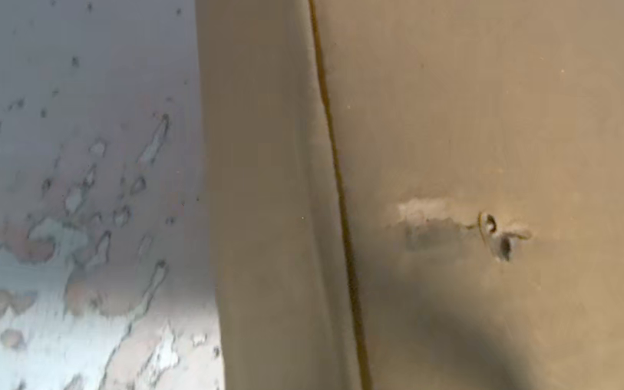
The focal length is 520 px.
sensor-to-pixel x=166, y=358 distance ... 187mm
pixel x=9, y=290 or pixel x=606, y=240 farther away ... pixel x=9, y=290
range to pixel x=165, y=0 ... 181mm
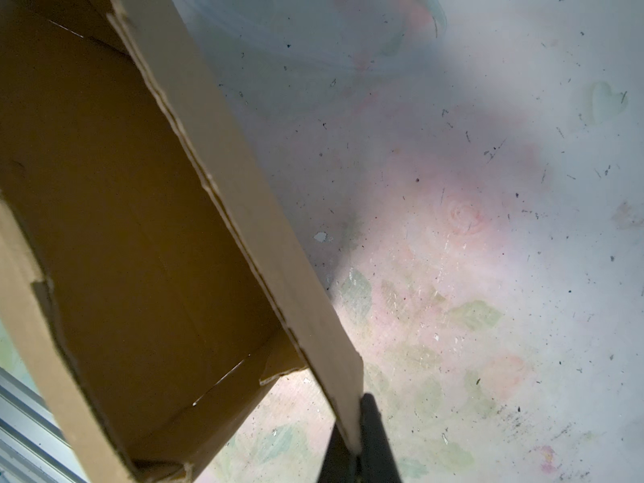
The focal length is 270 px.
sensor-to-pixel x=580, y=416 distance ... 236mm
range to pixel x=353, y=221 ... 267mm
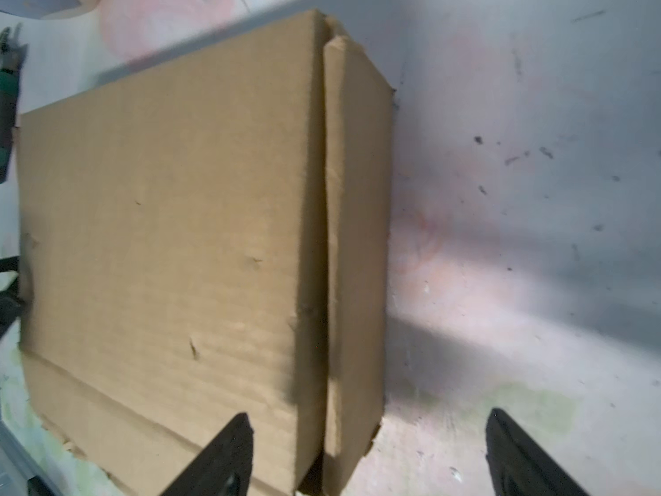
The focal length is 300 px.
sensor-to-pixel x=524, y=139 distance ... 115mm
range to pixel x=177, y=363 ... 148mm
